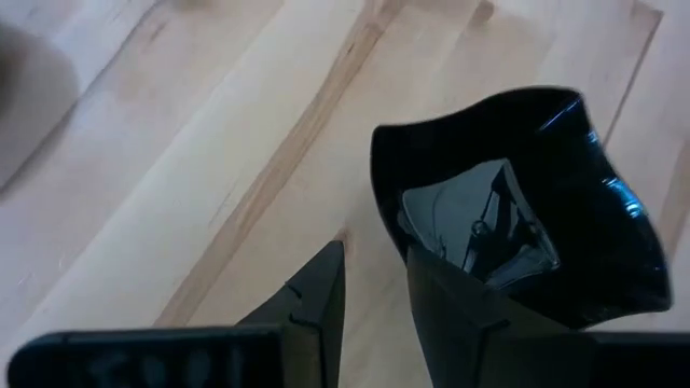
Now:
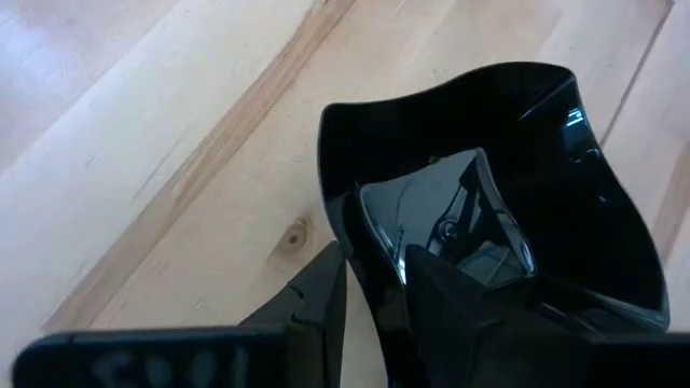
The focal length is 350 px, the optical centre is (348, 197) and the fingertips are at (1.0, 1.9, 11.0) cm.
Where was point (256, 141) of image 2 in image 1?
[299, 174]
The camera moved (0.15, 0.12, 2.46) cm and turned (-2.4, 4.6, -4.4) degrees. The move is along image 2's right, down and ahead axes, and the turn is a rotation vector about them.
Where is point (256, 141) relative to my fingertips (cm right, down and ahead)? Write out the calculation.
Same point in image 1: (299, 174)
Lens distortion: small, but there's too little parallax to triangulate reliably
Estimated depth ≈ 12.7 cm
Right of the camera = (x - centre x) × depth / focal length = (256 - 348) × 12.7 / 350 = -3.3 cm
Down from the camera = (y - centre y) × depth / focal length = (141 - 197) × 12.7 / 350 = -2.0 cm
From the fingertips = (right, down, depth) - fingertips = (-3.3, -2.0, 12.7) - (1.0, 1.9, 11.0) = (-4.3, -3.9, 1.7) cm
If I closed now, would that point be between the fingertips? no
